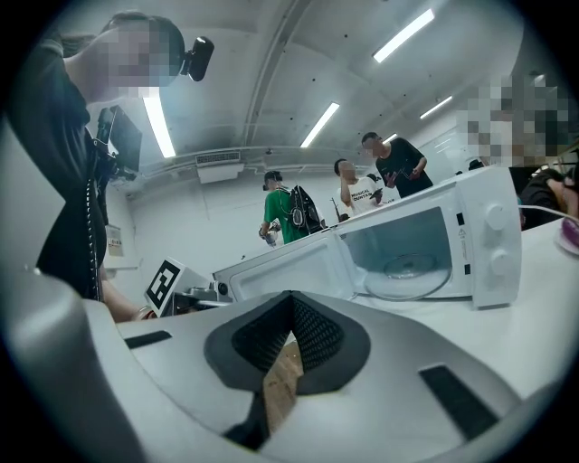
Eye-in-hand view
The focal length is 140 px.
**Question:** The surface at column 175, row 253 from the surface at column 360, row 216, distance?
**Answer:** It's about 330 cm.

**Question:** How far back is the surface at column 259, row 200 relative to the surface at column 360, row 216, as seen by the camera?
**Answer:** by 300 cm

**Question:** The surface at column 166, row 210 further away than the surface at column 376, row 127? Answer yes or no.
**Answer:** No.

**Question:** Quick one: depth of the surface at column 232, row 253?
**Answer:** Depth: 279 cm.

**Question:** What is the distance between the camera and the surface at column 175, row 253?
**Answer:** The camera is 228 cm from the surface at column 175, row 253.

